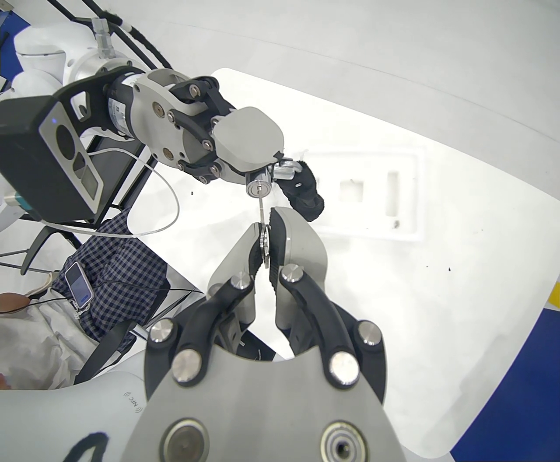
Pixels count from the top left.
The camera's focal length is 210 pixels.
Give the 3D distance separating the spot at pixel (152, 266) and the spot at pixel (453, 186). Report lengths in mm. Number only.
877
which of the spot at pixel (362, 134) and the spot at pixel (420, 26) does the camera see from farther away
spot at pixel (420, 26)
in the picture how much farther away the spot at pixel (361, 100) is than the spot at pixel (453, 186)
Report lengths in mm. Number only.
715
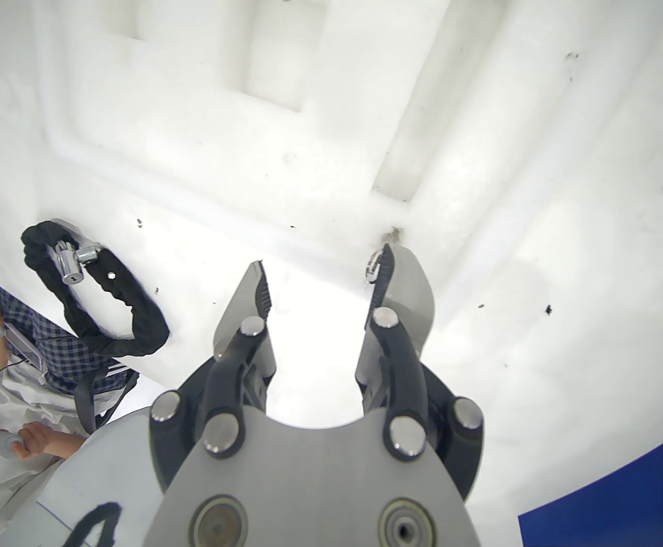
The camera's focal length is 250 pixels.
Give the 3D distance separating the spot at pixel (391, 163) and the spot at pixel (334, 384). Report lengths in mm. Number only.
227
which of the spot at pixel (391, 163) and the spot at pixel (549, 328) does the camera see from farther away
spot at pixel (549, 328)
in the picture how much farther away the spot at pixel (334, 384) is than the spot at pixel (246, 40)
Report lengths in mm. Number only.
147
